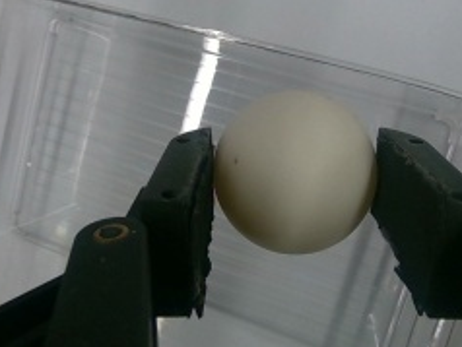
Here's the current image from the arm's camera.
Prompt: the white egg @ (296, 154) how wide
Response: 1.5 inches

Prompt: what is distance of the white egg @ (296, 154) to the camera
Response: 3.7 inches

